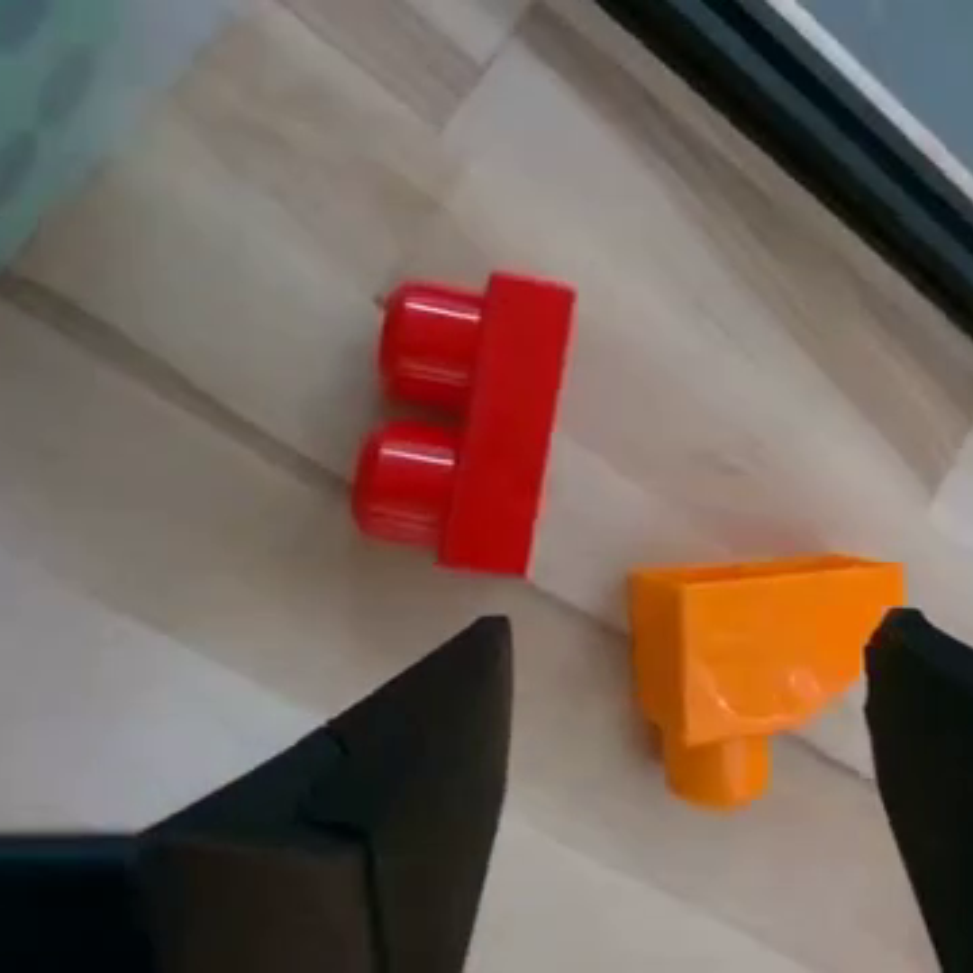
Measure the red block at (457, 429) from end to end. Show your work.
True span ~ 5.6 cm
Edge pixels: (435, 552), (482, 294)
Span in the image = sqrt((482 - 435)**2 + (552 - 294)**2) = 262 px
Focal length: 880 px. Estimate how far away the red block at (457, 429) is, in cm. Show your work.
Depth = focal length * true span / span in the image = 880 * 5.6 / 262 = 18.8 cm
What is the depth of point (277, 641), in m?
0.200
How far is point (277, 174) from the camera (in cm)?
19.7
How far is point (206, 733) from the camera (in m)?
0.195
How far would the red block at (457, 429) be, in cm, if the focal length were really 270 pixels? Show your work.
Depth = focal length * true span / span in the image = 270 * 5.6 / 262 = 5.8 cm
